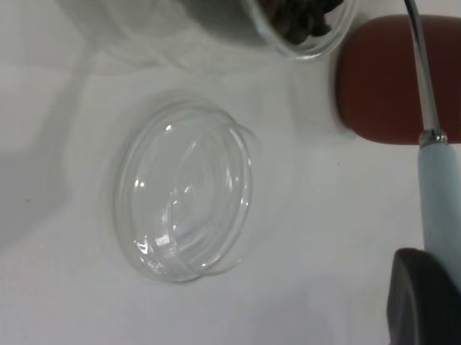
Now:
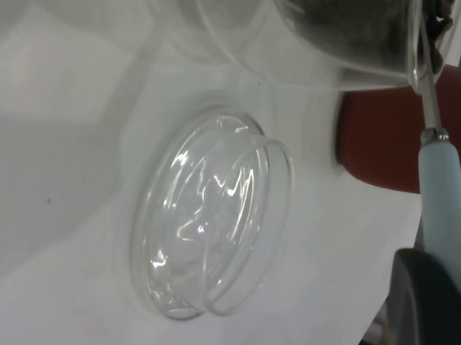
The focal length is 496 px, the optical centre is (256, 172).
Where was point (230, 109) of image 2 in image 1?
[195, 103]
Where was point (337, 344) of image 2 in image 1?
hidden
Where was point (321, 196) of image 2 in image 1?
[334, 162]
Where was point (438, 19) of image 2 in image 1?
out of view
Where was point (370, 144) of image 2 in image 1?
[365, 106]
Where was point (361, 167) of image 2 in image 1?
[363, 129]
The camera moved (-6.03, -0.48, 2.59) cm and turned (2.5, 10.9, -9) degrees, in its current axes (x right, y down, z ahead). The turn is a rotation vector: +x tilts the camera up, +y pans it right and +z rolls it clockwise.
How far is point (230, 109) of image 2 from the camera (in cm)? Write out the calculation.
Match in image 1: (195, 103)
Lens distortion: small
Corrected for the turn = (195, 103) rotated by (-2.5, -10.9, 9) degrees = (107, 106)
Parallax in x = 107 - 230 = -123 px
Pixels from centre = 107 - 256 = -149 px
Depth = (focal length · move right - pixels from centre · move ahead) / parallax = (496 · (-6.03) - (-149) · 2.59) / (-123) = (-2990.88 - (-385.91)) / (-123) = -2604.97 / (-123) = 21.2 cm
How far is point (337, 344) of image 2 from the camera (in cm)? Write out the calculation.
Match in image 1: hidden, so can't triangulate
Depth ≈ 52.9 cm
